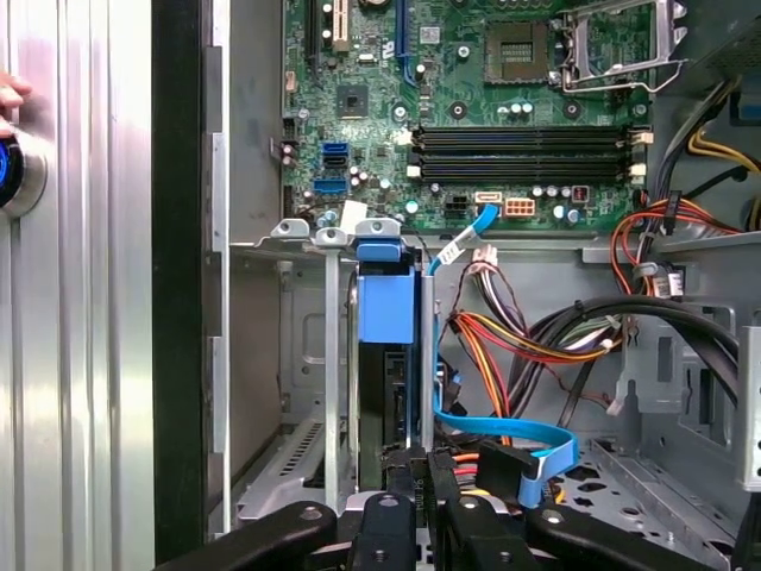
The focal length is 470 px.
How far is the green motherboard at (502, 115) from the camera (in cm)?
31.5
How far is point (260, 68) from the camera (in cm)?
29.1
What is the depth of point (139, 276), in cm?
35.5
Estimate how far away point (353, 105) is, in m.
0.32
